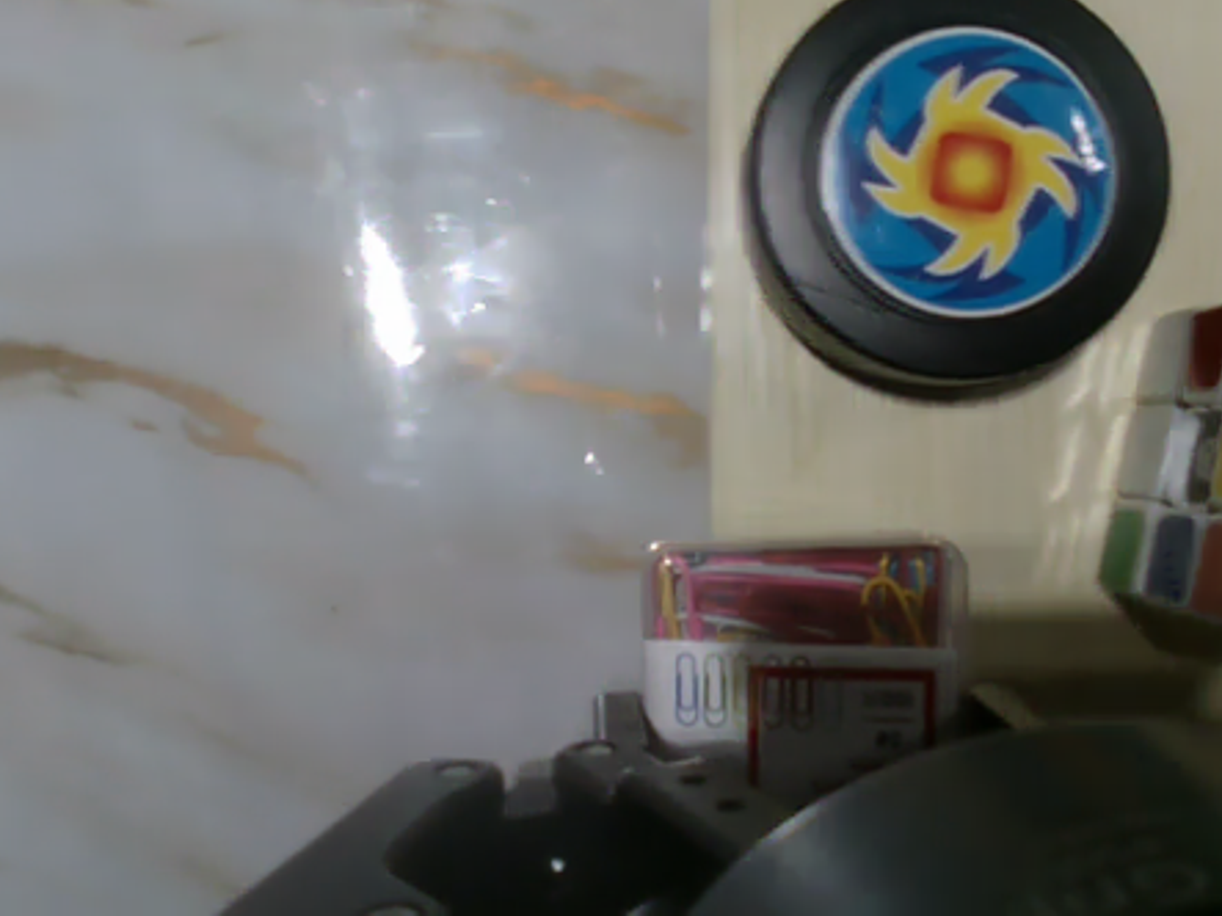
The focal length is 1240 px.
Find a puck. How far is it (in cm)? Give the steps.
Location: (958, 153)
Opposite edges: (746, 180), (1168, 180)
Span in the image = 1168 − 746 = 422 px
Real span ≈ 7.3 cm
Depth = focal length × real span / span in the image = 1240 × 7.3 / 422 = 21.5 cm
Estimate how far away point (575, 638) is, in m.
0.379
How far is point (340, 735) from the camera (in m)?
0.380
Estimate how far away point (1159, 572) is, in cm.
22.1
